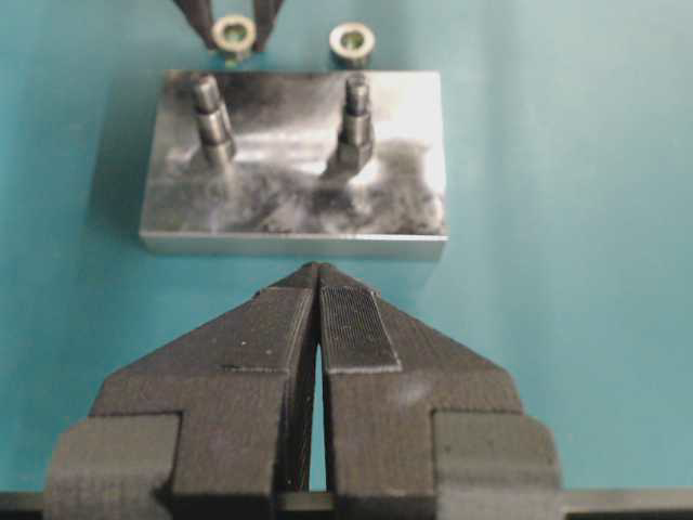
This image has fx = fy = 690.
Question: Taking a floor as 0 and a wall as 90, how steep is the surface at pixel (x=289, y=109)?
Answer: Roughly 1 deg

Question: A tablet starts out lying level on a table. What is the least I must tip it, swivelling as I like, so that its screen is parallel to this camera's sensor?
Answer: Roughly 24 deg

